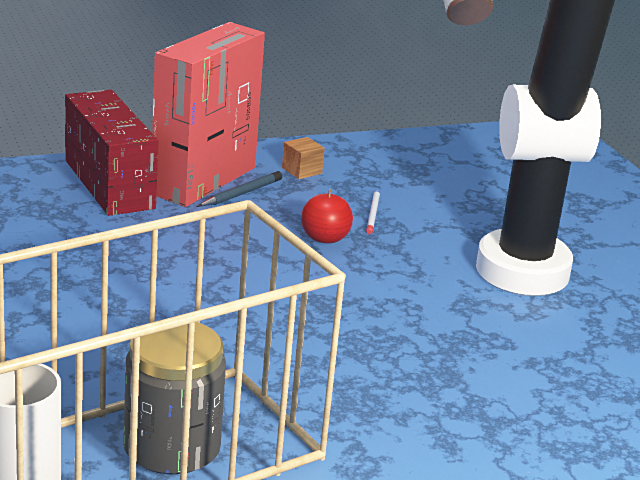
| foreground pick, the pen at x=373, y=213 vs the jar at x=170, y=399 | The jar. |
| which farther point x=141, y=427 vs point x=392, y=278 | Point x=392, y=278. |
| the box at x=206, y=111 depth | 1.67 m. |
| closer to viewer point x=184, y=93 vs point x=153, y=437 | Point x=153, y=437. |
